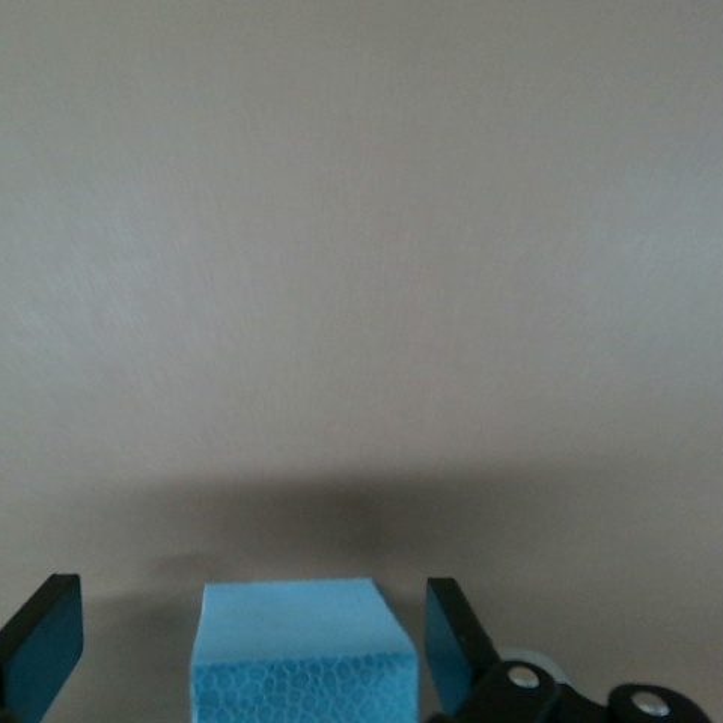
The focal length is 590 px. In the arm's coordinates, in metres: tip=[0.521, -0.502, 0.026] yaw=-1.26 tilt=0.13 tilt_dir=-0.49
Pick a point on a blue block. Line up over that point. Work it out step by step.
Blue block: pixel (309, 651)
Spot straight below the gripper: (255, 588)
Error right in the image ≈ 0.011 m
Error up in the image ≈ -0.005 m
Image right, in the arm's axes = (cos(yaw), sin(yaw)) = (cos(-1.26), sin(-1.26)) = (0.306, -0.952)
Image up, in the arm's axes = (-sin(yaw), cos(yaw)) = (0.952, 0.306)
Move = error right · image right + error up · image up = 0.011 · (0.306, -0.952) + (-0.005) · (0.952, 0.306) = (-0.001, -0.012) m
New position = tip + move = (0.521, -0.502) + (-0.001, -0.012) = (0.520, -0.514) m
Length of the move = √((-0.001)² + (-0.012)²) = 0.012 m
Lined up before moving (within 0.02 m)? 0.012 < 0.02, so yes
